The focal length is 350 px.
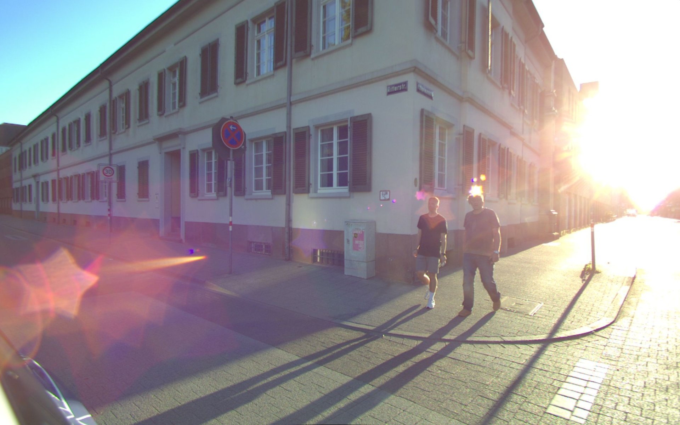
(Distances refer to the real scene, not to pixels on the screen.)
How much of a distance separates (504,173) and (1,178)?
74.4 metres

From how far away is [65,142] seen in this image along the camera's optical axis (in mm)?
25212

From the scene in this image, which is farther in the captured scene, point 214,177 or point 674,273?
point 214,177

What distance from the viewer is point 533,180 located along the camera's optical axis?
1502cm

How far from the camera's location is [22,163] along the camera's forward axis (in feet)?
119

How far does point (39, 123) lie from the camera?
97.1ft

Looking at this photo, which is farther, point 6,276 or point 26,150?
point 26,150

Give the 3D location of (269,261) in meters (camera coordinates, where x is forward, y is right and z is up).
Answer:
(9.24, -1.71, -1.27)

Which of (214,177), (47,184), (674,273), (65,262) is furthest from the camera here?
(47,184)

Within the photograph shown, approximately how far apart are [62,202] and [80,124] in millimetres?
6544

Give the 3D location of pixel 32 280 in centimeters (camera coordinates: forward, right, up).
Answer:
(752, -644, -143)

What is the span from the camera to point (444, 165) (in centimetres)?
862

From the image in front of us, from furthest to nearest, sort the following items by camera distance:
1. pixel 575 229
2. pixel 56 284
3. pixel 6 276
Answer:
pixel 575 229 → pixel 6 276 → pixel 56 284

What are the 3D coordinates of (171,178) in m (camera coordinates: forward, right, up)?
(14.62, -6.75, 1.31)

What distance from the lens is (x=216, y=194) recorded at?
11.9 meters

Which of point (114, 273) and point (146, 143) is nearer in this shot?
point (114, 273)

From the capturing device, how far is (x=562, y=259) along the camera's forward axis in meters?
10.1

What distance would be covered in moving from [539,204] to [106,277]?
17370 mm

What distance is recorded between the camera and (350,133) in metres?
8.69

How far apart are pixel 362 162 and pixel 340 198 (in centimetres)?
105

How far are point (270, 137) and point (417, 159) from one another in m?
4.72

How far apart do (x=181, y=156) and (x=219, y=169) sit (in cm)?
461

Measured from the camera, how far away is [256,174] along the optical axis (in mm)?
10763
